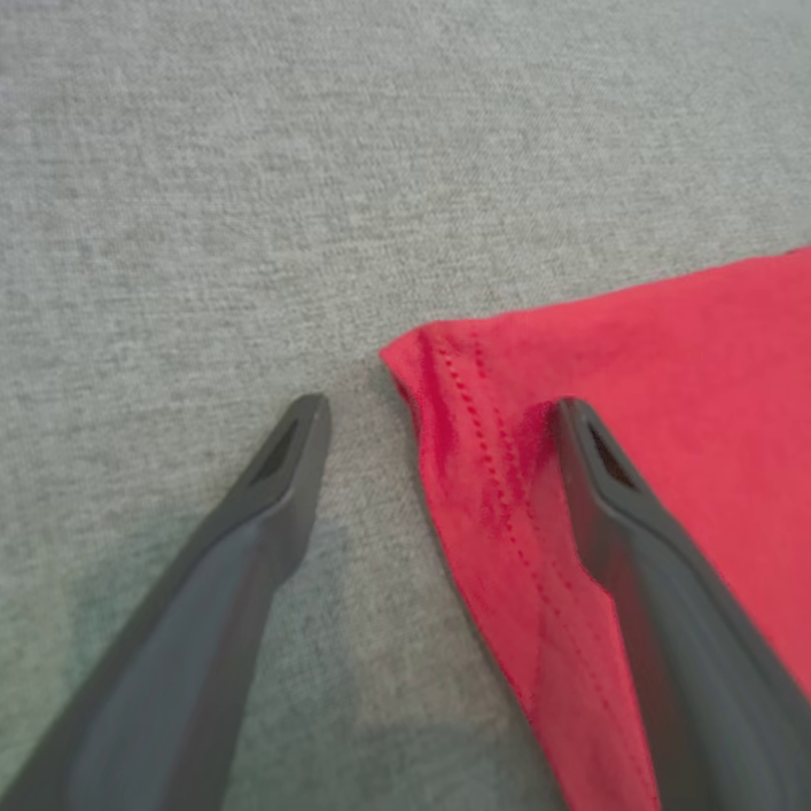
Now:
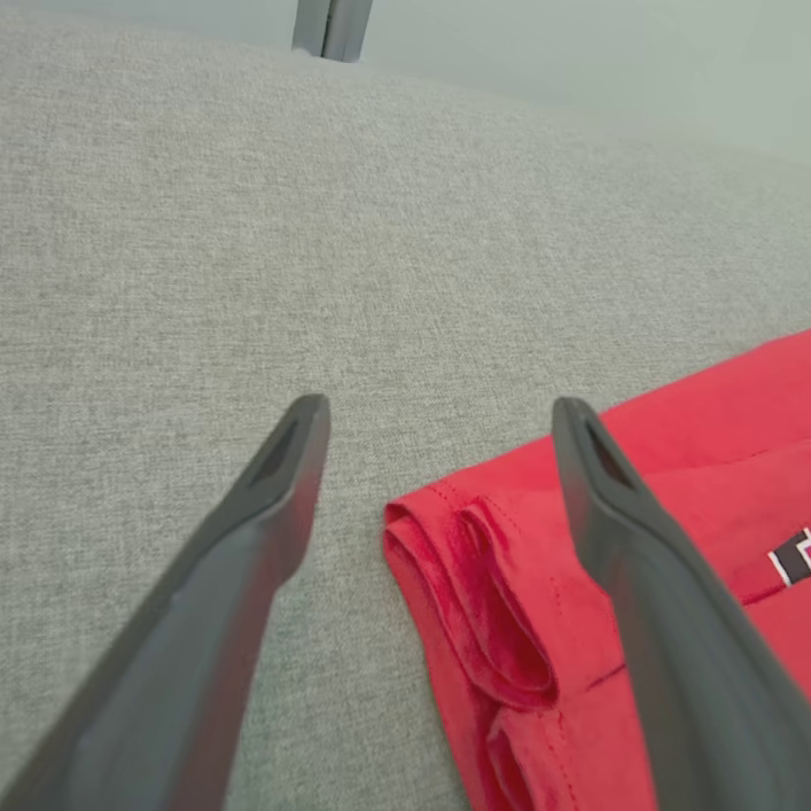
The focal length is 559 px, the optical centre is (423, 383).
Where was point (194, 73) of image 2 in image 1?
out of view
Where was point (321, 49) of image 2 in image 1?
out of view
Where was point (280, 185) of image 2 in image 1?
[361, 231]
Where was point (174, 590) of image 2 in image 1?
on the gripper
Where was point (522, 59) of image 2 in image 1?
out of view
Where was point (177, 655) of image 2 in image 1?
on the gripper
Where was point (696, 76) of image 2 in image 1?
out of view
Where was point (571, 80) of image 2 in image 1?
out of view
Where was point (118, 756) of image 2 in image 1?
on the gripper
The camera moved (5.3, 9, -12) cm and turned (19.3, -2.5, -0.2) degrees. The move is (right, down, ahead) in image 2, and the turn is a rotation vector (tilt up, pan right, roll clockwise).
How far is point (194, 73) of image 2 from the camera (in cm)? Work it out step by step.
Same point in image 1: out of view, so can't triangulate
Depth ≈ 26.8 cm
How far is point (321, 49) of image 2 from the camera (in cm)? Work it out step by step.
Same point in image 1: out of view, so can't triangulate
Depth ≈ 60.6 cm
